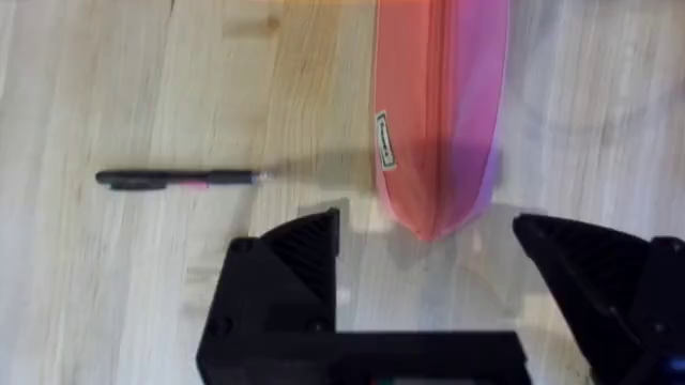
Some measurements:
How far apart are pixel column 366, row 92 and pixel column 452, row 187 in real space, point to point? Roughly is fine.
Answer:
12 cm.
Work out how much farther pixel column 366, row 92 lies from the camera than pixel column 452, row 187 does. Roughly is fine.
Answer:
8 cm.
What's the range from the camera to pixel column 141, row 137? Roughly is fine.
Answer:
32 cm.
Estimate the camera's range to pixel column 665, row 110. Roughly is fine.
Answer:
28 cm.
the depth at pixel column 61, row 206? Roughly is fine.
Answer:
32 cm.
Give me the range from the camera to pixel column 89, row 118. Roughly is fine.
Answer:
32 cm.
